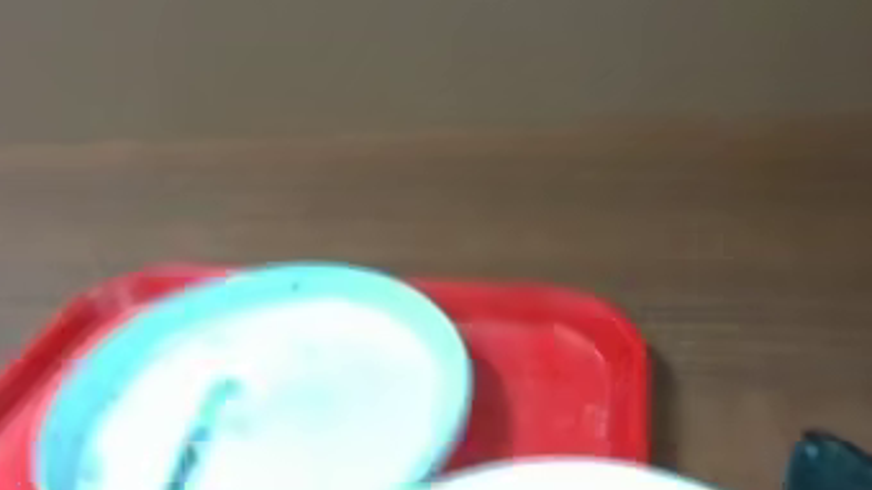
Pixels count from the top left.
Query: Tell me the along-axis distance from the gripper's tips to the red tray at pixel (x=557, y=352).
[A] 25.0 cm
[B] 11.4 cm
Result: A
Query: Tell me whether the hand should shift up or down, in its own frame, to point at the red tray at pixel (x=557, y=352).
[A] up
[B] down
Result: B
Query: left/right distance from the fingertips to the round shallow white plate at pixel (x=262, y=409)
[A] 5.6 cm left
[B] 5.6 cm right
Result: A
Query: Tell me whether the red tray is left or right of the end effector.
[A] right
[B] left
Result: A
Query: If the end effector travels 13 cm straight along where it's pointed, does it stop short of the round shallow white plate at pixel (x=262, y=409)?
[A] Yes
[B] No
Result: A
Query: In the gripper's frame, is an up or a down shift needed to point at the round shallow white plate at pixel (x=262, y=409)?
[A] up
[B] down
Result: B
